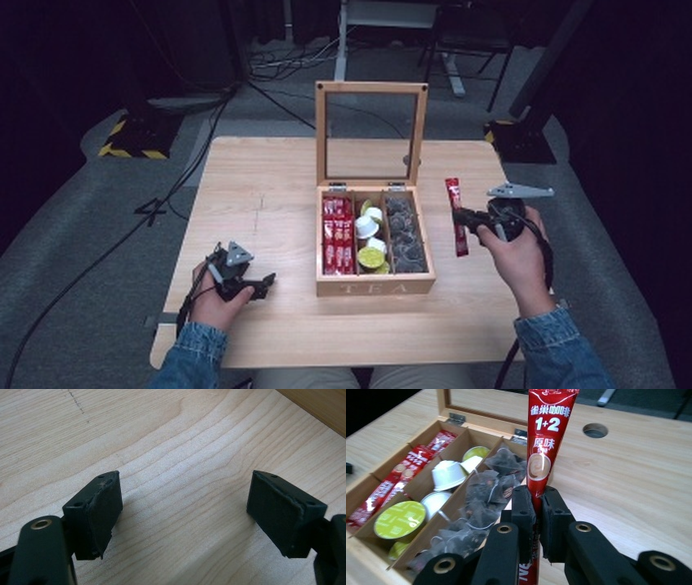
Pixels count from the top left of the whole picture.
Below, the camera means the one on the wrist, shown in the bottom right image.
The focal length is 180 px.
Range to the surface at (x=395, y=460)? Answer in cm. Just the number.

27.3

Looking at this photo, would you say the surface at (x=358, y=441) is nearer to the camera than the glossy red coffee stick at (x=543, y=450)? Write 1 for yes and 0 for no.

0

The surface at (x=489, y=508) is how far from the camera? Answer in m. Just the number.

0.219

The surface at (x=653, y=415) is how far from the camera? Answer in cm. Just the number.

132.0

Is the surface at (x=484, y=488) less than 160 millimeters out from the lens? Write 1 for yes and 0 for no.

0

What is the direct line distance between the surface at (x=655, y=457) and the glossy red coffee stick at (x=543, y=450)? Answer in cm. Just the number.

31.3

